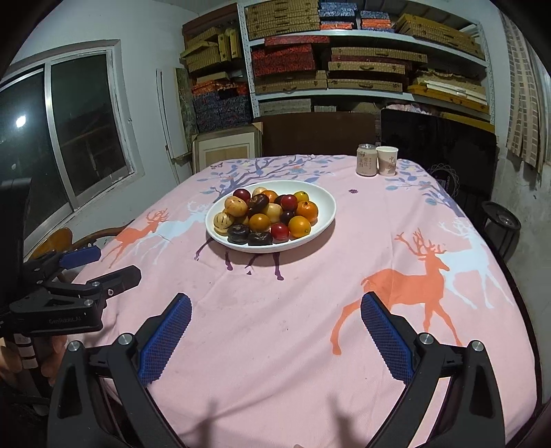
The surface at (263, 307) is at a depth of 26cm.
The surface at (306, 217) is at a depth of 38cm.
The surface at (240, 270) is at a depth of 32cm.
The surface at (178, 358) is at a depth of 20cm.
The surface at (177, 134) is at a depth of 152cm.
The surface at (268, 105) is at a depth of 140cm.
